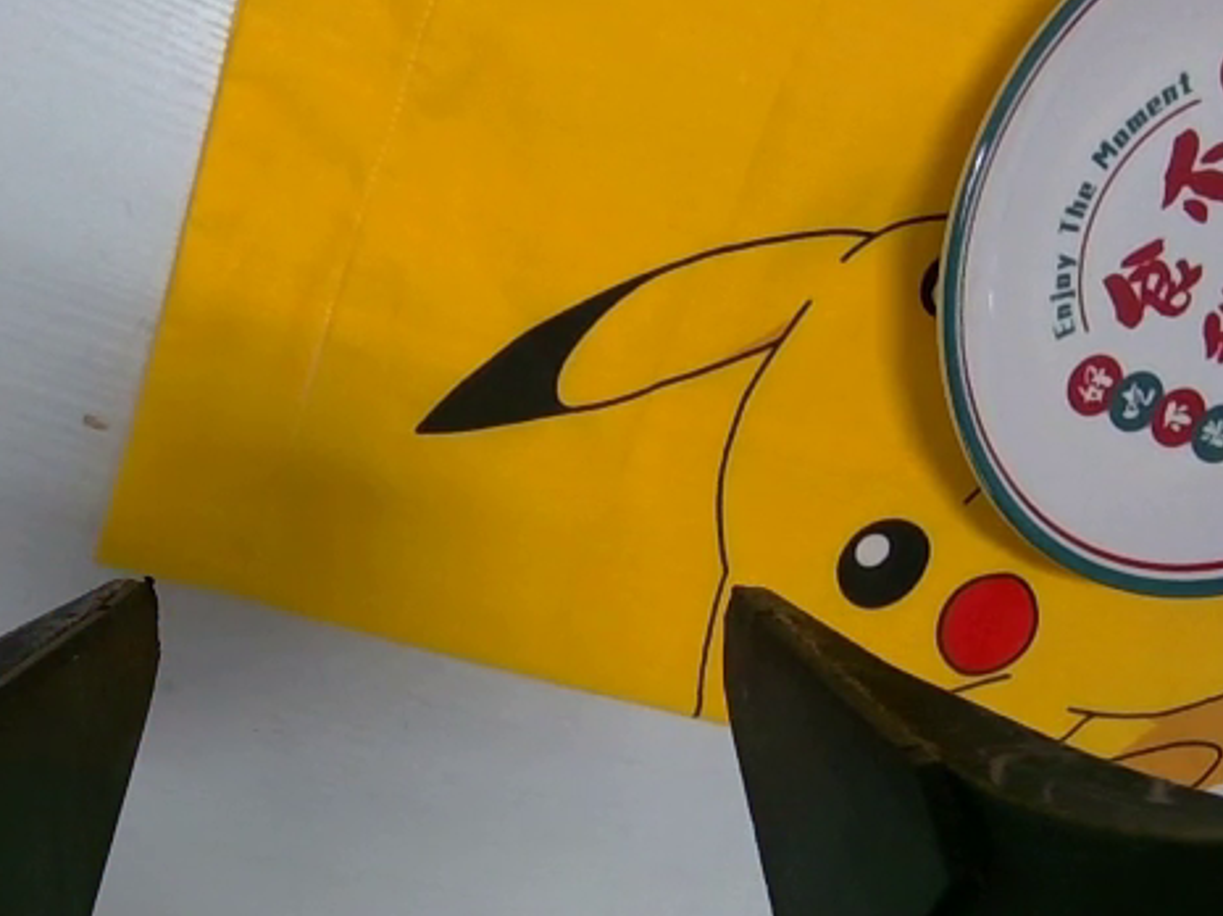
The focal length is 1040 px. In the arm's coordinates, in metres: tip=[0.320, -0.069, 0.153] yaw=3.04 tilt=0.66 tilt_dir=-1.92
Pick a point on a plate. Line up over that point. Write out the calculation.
Plate: pixel (1137, 261)
Going straight down, the gripper lands at: (360, 433)
Offset right in the image ≈ 0.226 m
Offset up in the image ≈ 0.045 m
Image right, in the arm's axes = (cos(yaw), sin(yaw)) = (cos(3.04), sin(3.04)) = (-0.995, 0.101)
Image up, in the arm's axes = (-sin(yaw), cos(yaw)) = (-0.101, -0.995)
Move = offset right × image right + offset up × image up = 0.226 × (-0.995, 0.101) + 0.045 × (-0.101, -0.995) = (-0.229, -0.022) m
Goal = tip + move = (0.320, -0.069) + (-0.229, -0.022) = (0.091, -0.091) m
Distance to move = √((-0.229)² + (-0.022)²) = 0.230 m
Lined up before the move (within 0.02 m)? 0.230 ≥ 0.02, so no
